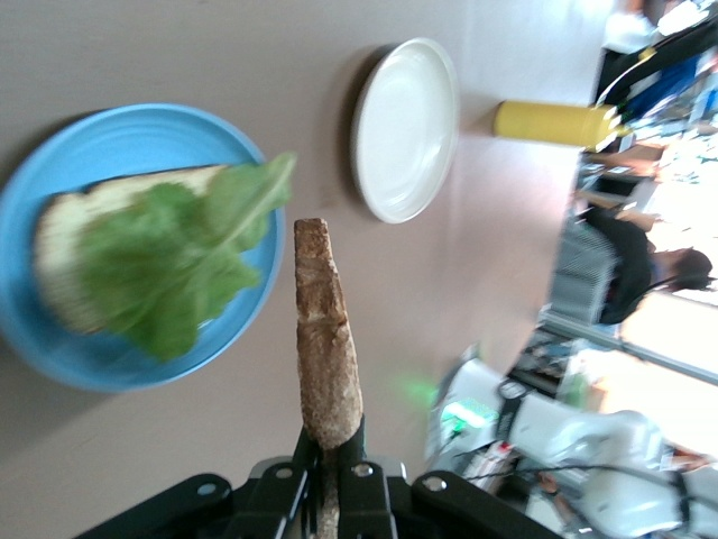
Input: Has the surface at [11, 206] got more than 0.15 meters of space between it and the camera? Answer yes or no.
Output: Yes
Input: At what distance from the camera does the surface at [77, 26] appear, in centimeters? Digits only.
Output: 24.7
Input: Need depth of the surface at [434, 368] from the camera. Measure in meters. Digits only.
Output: 0.872
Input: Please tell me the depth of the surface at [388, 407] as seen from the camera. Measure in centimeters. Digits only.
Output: 74.6
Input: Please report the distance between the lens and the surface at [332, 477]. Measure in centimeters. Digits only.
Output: 12.7
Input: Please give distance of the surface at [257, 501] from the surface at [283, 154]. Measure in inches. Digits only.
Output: 13.0
